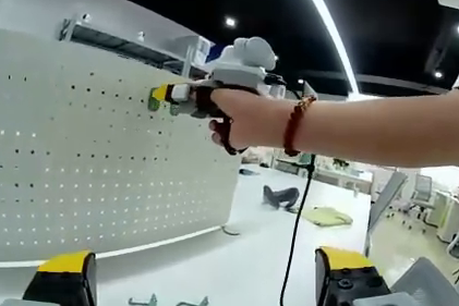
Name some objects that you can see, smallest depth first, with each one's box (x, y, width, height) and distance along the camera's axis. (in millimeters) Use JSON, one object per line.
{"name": "yellow-green cloth", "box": [302, 207, 50, 20], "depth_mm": 844}
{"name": "dark gray plastic object", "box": [263, 185, 37, 24], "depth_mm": 971}

